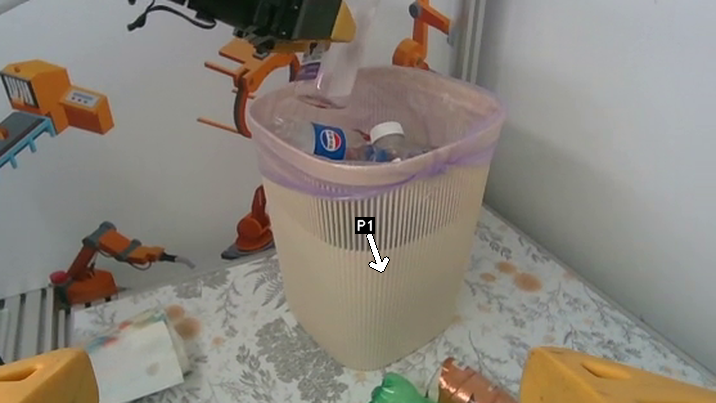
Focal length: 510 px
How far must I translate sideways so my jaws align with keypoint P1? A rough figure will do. 8 cm right.
